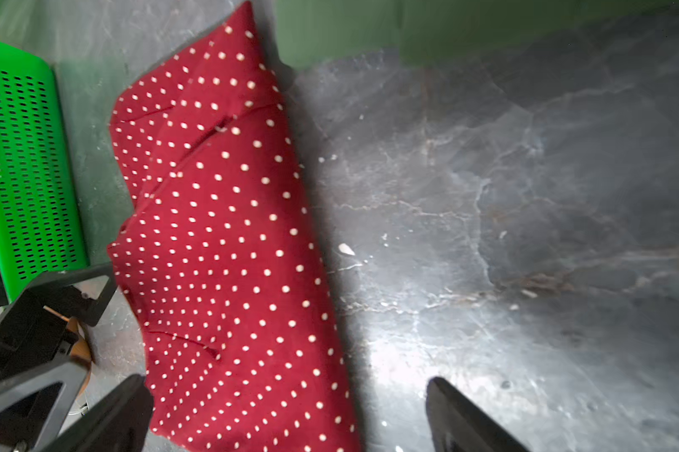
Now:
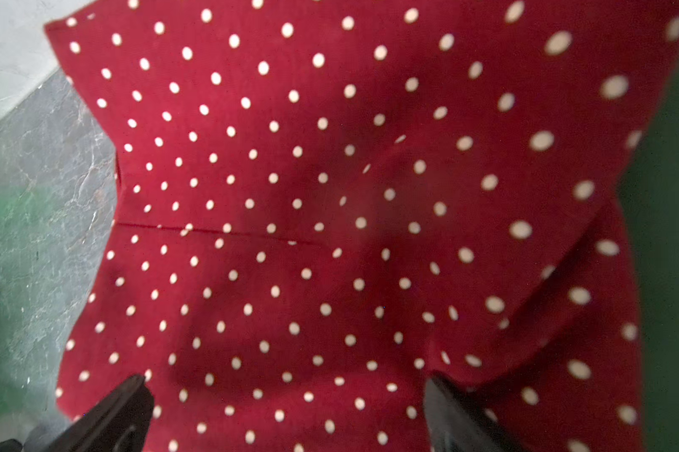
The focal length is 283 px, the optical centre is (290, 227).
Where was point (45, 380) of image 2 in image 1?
hidden
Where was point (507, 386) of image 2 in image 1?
moved
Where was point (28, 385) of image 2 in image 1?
hidden
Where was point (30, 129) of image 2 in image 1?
out of view
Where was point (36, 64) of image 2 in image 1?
out of view
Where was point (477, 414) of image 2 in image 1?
on the gripper
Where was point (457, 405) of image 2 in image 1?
on the gripper
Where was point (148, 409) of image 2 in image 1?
on the gripper
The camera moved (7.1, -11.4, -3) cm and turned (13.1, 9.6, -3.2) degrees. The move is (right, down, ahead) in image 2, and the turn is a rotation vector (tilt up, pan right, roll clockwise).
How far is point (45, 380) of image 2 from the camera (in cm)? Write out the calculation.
Same point in image 1: hidden, so can't triangulate
Depth by eye ≈ 27.4 cm
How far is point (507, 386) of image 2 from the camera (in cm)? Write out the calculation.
Same point in image 1: it moved, so can't triangulate
Depth by eye ≈ 7.5 cm
